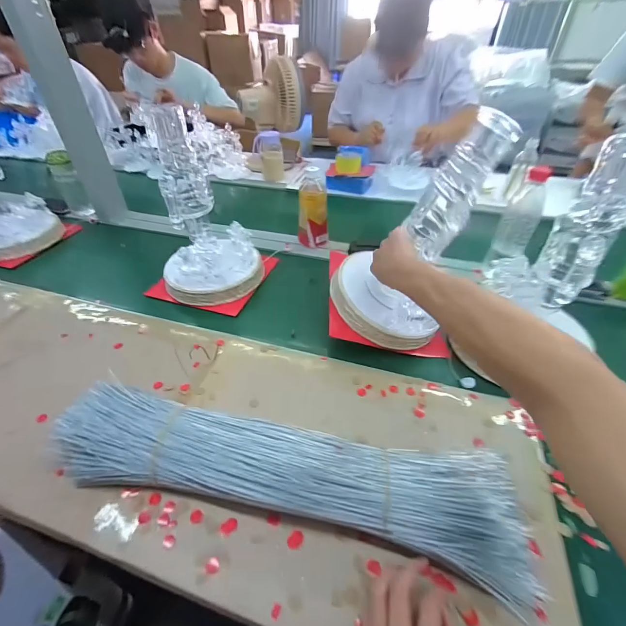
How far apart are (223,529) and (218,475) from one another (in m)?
0.06

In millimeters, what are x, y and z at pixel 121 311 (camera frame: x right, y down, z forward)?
(-388, -3, 666)

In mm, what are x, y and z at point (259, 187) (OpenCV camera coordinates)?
(-192, -451, 1179)

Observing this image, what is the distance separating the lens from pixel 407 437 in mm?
456

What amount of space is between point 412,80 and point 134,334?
128.7cm

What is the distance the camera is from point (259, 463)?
14.51 inches

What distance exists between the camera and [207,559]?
35.6cm

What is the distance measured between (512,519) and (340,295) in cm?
37.5

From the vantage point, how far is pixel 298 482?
352 millimetres

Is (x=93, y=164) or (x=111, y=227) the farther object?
(x=111, y=227)

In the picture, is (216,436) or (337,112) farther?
(337,112)

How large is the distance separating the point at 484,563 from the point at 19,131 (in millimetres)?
2056

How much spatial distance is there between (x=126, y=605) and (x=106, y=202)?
100.8cm

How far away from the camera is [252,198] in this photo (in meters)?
1.31

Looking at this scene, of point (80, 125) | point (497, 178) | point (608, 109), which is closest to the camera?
point (80, 125)

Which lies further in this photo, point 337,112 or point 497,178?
point 337,112

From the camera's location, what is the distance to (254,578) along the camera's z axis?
344 millimetres

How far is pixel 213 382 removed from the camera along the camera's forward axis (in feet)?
1.73

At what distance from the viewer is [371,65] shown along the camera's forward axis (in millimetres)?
1230

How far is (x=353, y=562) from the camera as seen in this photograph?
34.9 centimetres

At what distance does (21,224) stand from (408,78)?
1317mm

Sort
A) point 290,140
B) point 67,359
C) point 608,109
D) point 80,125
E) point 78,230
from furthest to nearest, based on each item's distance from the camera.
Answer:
point 290,140 → point 608,109 → point 78,230 → point 80,125 → point 67,359

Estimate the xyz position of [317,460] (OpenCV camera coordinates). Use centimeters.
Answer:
(0.5, 16.5, 36.6)
